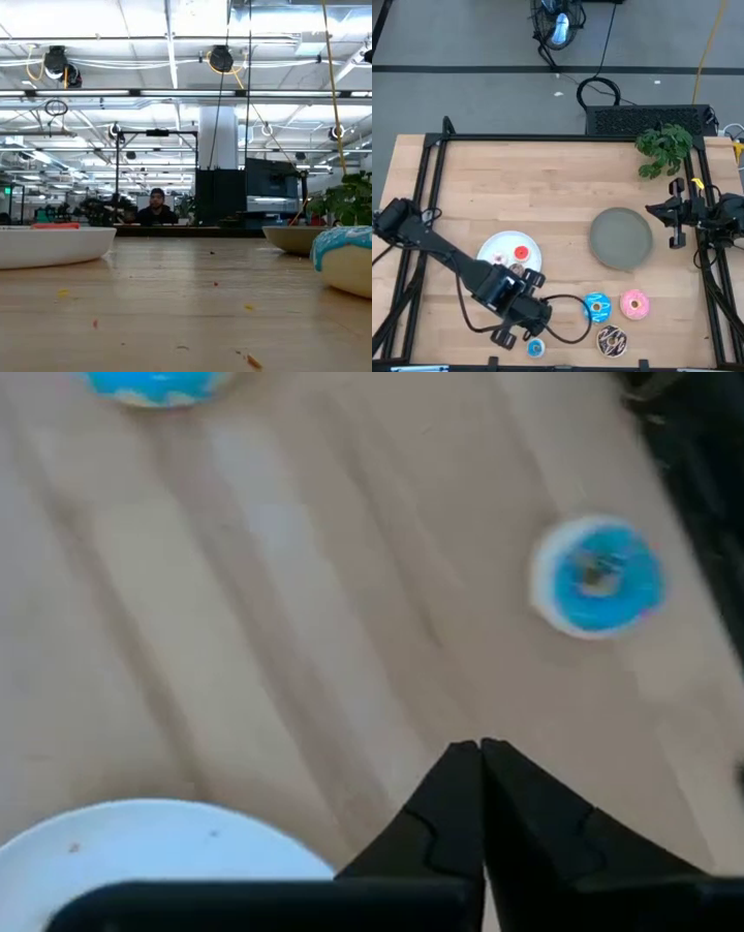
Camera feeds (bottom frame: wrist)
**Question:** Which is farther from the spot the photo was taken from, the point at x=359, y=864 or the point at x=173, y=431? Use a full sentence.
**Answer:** Of the two, the point at x=359, y=864 and the point at x=173, y=431, the farther is the point at x=173, y=431.

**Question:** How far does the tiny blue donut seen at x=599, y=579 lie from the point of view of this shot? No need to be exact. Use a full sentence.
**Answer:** In this image, the depth of the tiny blue donut seen at x=599, y=579 is roughly 22cm.

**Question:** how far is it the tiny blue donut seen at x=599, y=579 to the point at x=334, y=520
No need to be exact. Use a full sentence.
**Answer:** The actual distance between the tiny blue donut seen at x=599, y=579 and the point at x=334, y=520 is close to 11cm.

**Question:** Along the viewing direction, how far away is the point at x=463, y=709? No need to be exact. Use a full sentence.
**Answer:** The camera is separated from the point at x=463, y=709 by 24cm.

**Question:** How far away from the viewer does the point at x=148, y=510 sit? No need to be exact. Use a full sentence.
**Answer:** The distance between the camera and the point at x=148, y=510 comes out to 24cm.

